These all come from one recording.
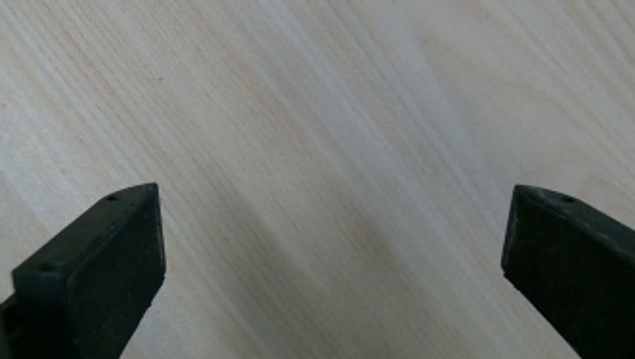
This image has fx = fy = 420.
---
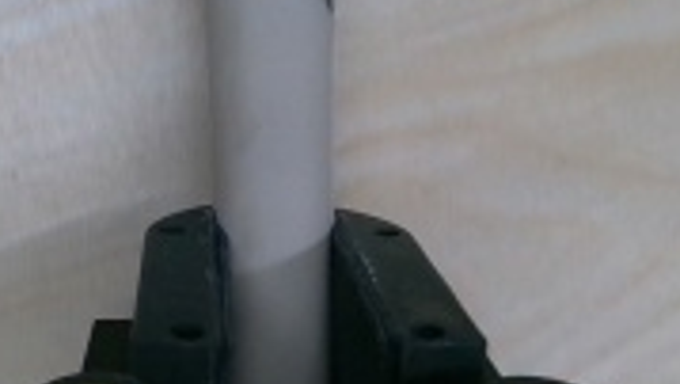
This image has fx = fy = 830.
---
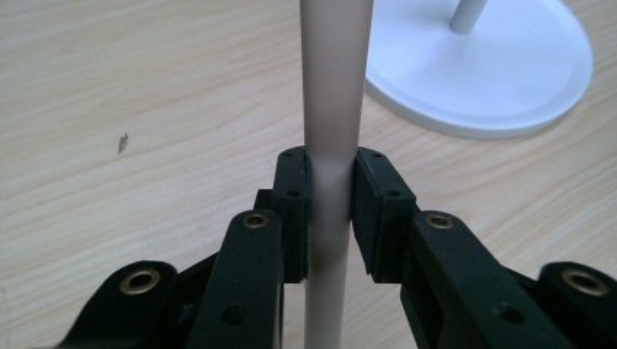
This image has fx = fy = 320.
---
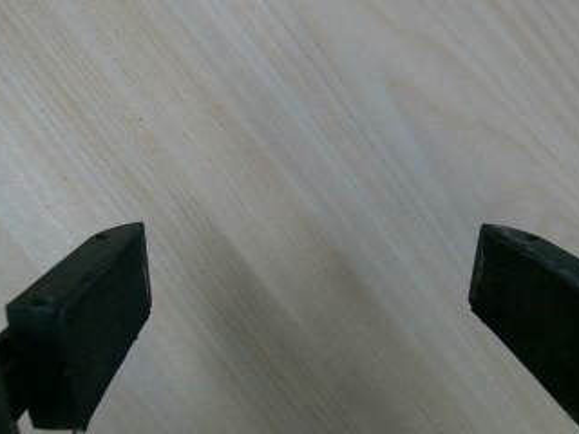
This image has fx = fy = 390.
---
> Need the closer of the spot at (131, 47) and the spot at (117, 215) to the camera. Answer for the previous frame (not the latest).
the spot at (117, 215)
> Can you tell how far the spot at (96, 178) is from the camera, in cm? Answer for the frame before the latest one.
20.5 centimetres
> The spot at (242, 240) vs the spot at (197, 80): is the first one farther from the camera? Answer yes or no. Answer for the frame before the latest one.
no
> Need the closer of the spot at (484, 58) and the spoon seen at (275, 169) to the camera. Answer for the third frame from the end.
the spoon seen at (275, 169)
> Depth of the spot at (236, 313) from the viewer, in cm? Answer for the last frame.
12.9 centimetres
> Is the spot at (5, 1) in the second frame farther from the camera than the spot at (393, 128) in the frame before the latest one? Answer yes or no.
no
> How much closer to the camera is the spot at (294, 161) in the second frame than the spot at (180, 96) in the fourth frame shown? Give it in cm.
3.8 centimetres
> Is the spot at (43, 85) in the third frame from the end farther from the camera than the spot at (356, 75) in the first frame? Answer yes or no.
no
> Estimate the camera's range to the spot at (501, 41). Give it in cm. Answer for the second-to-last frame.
26.0 centimetres
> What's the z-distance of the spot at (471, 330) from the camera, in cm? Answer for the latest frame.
13.9 centimetres
